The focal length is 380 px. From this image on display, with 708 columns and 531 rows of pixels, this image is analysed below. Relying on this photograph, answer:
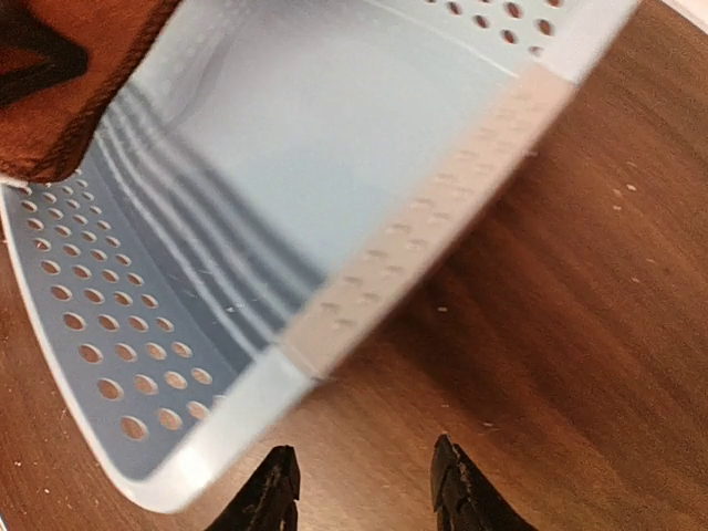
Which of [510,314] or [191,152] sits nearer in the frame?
[510,314]

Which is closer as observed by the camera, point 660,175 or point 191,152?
point 660,175

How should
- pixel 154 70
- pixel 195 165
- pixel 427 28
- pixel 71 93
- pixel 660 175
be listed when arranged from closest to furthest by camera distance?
1. pixel 71 93
2. pixel 660 175
3. pixel 427 28
4. pixel 195 165
5. pixel 154 70

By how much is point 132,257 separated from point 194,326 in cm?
5.3

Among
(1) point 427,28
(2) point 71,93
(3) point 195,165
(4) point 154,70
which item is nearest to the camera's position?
(2) point 71,93

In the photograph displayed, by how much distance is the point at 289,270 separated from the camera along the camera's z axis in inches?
6.36

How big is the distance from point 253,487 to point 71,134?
0.146 meters

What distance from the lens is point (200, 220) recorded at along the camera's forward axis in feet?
0.586

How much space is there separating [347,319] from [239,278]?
0.112 m

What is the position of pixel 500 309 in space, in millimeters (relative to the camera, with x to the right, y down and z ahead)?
(55, 18, 138)

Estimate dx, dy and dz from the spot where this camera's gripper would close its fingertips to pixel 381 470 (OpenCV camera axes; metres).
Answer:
(0.007, 0.030, 0.045)

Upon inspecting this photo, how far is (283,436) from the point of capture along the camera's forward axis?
0.149 meters

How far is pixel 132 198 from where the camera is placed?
0.645ft

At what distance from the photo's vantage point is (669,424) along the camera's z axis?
11.0 centimetres

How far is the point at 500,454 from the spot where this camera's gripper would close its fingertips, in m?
0.067

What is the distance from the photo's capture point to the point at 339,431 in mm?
144

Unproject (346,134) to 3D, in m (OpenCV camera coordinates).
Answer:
(-0.006, -0.059, 0.165)

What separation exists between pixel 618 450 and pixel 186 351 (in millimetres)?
188

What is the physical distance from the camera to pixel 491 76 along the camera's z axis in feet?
0.489

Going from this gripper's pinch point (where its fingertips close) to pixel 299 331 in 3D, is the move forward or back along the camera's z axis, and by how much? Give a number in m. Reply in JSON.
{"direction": "back", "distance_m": 0.021}

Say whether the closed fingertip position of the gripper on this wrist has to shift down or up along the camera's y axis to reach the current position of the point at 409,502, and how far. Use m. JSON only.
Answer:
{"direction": "down", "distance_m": 0.044}

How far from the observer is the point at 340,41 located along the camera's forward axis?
0.176 metres

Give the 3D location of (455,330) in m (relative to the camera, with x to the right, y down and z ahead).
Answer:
(0.037, 0.026, 0.141)

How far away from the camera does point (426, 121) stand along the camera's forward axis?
0.512 ft

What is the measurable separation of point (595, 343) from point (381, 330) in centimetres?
8.8

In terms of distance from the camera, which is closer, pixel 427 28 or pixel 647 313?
pixel 647 313

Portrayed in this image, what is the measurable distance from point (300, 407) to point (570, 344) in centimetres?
11.3
